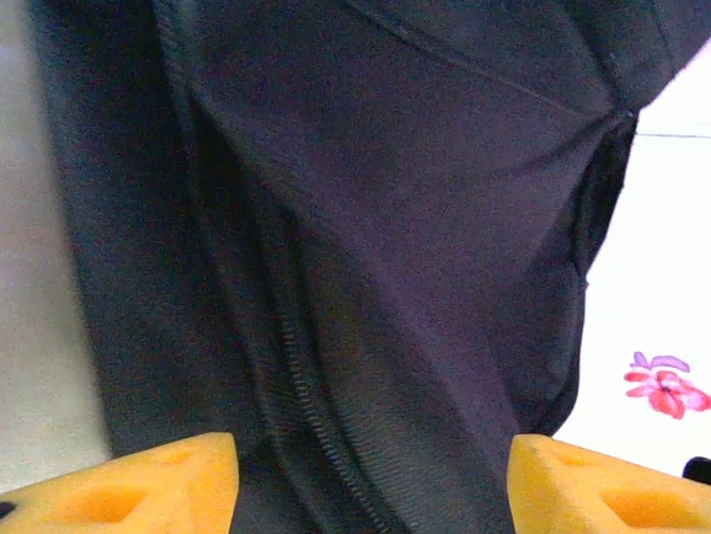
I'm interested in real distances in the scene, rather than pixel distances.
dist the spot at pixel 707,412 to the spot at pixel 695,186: 0.321 metres
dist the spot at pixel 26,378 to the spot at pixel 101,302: 0.021 metres
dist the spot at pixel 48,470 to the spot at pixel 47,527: 0.056 metres
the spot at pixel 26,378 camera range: 0.099 metres
